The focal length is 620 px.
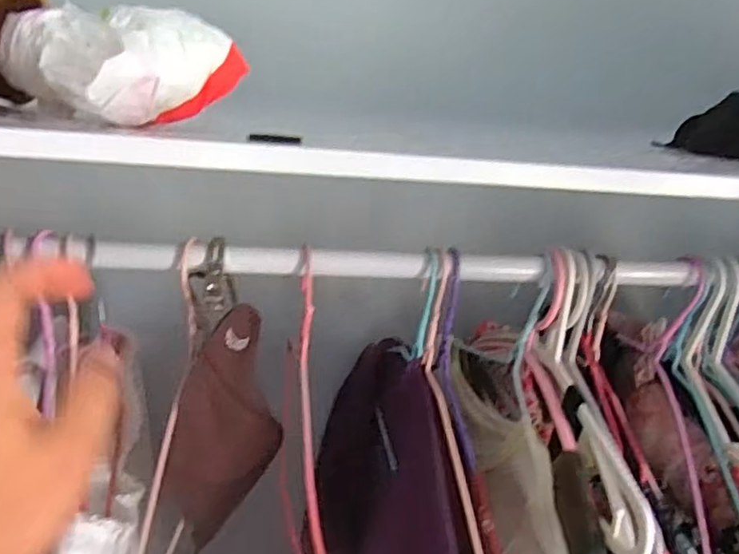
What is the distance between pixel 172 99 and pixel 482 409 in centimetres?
39.6

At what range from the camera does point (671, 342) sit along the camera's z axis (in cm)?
55.0

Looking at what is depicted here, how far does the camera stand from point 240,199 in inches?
26.20

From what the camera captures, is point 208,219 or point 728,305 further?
point 208,219

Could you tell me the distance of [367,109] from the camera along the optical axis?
4.932 feet

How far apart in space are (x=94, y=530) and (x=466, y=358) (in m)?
0.402

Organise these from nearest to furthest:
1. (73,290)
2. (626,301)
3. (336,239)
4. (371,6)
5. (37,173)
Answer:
(73,290) → (37,173) → (336,239) → (626,301) → (371,6)

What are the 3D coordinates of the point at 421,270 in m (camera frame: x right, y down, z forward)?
(0.041, -0.005, 0.489)

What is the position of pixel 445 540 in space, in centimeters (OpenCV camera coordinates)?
(5.0, 17.3, 40.4)

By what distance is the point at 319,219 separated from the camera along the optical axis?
714 millimetres

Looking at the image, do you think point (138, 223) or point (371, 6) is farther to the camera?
point (371, 6)

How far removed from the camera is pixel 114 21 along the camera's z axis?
1.179ft

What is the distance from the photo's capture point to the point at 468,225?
0.867 meters

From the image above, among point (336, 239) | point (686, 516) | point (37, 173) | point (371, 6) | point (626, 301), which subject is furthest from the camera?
point (371, 6)

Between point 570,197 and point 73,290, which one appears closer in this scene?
point 73,290

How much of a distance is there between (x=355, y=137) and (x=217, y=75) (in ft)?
3.905

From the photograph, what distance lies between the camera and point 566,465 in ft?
1.442

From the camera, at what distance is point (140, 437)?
0.546 metres

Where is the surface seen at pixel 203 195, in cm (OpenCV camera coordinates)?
(-17.3, -8.5, 66.3)

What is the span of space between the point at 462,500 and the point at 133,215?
45.1 cm

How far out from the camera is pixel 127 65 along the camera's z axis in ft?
1.100

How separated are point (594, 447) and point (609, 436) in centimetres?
2.9

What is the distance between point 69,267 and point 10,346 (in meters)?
0.049
